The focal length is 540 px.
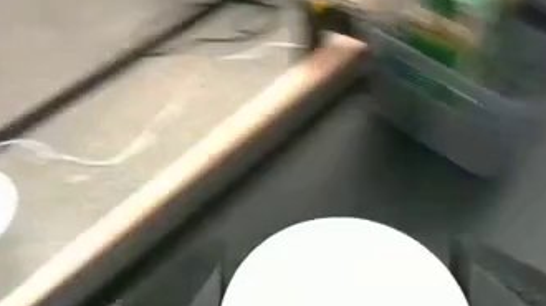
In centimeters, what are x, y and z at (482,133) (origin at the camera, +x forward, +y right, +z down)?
(33.4, 13.2, -1.2)

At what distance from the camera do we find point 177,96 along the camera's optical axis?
1626 mm

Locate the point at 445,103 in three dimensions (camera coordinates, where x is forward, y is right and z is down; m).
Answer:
(0.337, 0.110, -0.031)

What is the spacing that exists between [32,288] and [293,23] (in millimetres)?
1592

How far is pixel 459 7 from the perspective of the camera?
1.019 ft

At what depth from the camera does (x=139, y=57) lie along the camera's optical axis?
175.8cm

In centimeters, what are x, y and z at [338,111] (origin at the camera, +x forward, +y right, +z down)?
(40.9, 5.0, -3.1)

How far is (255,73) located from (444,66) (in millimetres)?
1370

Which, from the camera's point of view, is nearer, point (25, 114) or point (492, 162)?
point (492, 162)

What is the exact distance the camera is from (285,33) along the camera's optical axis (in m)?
1.781

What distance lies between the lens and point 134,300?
76mm

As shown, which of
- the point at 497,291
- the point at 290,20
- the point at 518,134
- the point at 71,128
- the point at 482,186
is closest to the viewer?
the point at 497,291

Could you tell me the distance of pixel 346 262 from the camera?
93mm

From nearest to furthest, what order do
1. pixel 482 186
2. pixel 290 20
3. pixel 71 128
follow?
pixel 482 186 < pixel 71 128 < pixel 290 20

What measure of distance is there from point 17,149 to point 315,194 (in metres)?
1.393

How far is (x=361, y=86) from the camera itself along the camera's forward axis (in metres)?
0.424

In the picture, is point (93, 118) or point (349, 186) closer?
point (349, 186)

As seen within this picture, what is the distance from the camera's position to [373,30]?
1.123 feet

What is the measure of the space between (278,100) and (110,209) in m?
1.082

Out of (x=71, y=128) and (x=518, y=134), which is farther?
(x=71, y=128)

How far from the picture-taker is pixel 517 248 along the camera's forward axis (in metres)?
0.328

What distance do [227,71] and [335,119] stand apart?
1310 millimetres

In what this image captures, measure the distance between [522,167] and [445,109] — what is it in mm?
77
